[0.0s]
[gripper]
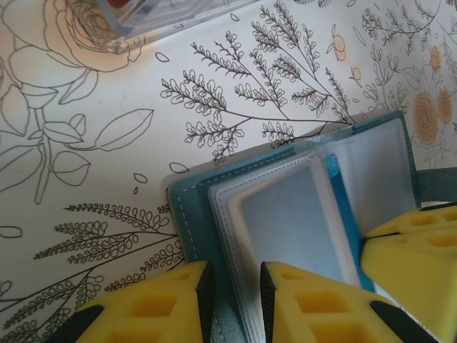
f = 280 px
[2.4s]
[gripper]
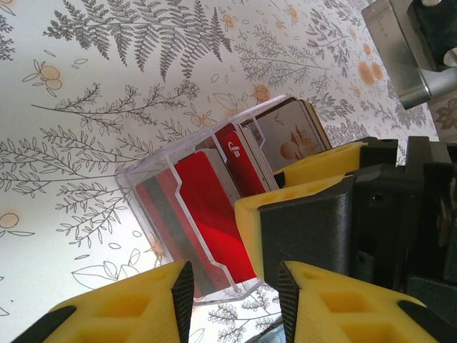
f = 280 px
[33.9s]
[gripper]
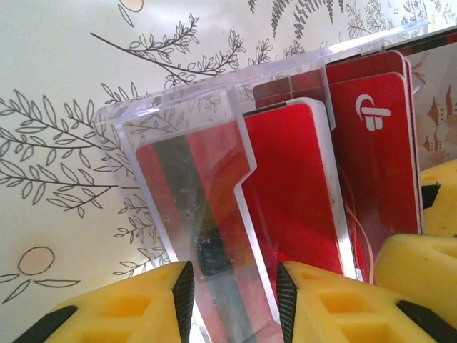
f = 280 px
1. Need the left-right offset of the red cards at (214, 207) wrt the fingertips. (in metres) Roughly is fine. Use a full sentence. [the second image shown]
The left/right gap between the gripper fingers and the red cards at (214, 207) measures 0.01 m left.
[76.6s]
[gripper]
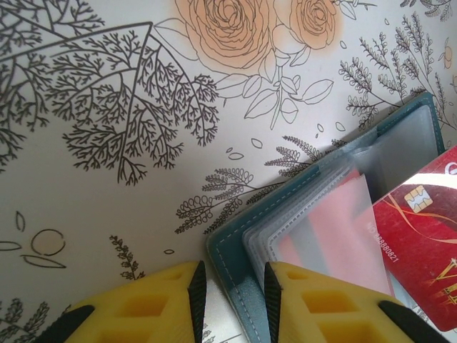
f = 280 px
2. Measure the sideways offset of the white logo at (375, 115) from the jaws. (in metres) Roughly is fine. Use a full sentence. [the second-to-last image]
The side-to-side move that centers the gripper on the white logo at (375, 115) is 0.04 m right.
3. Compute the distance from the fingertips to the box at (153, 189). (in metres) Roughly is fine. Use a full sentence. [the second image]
From the fingertips, the distance to the box at (153, 189) comes to 0.10 m.
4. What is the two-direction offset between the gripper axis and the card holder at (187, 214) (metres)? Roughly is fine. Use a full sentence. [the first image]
To aim the arm at the card holder at (187, 214), jog it 0.02 m left and 0.02 m up.
